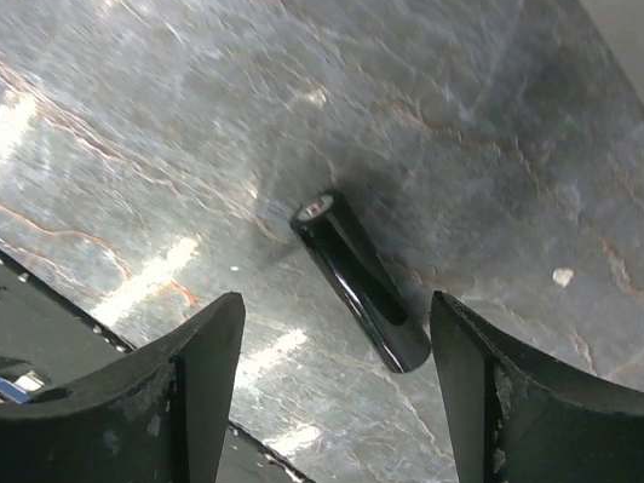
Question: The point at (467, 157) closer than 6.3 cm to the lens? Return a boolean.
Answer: false

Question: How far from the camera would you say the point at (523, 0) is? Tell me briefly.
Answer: 11.0 cm from the camera.

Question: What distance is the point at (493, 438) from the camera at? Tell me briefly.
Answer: Maybe 8.9 cm.

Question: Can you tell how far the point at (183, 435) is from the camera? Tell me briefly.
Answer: Depth: 9.3 cm.

